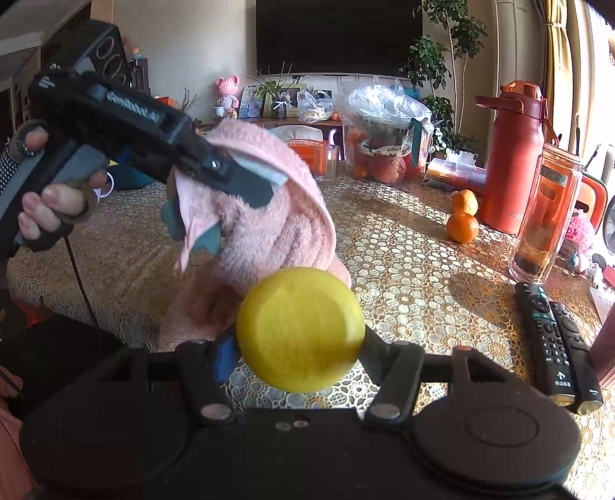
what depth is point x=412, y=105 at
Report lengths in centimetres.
That's 52.6 cm.

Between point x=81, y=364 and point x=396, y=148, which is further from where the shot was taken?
Looks like point x=396, y=148.

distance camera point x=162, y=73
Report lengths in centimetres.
Its depth is about 208.2 cm.

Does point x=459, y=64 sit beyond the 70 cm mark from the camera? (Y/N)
Y

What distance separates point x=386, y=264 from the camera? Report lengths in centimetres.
The depth is 33.2 cm.

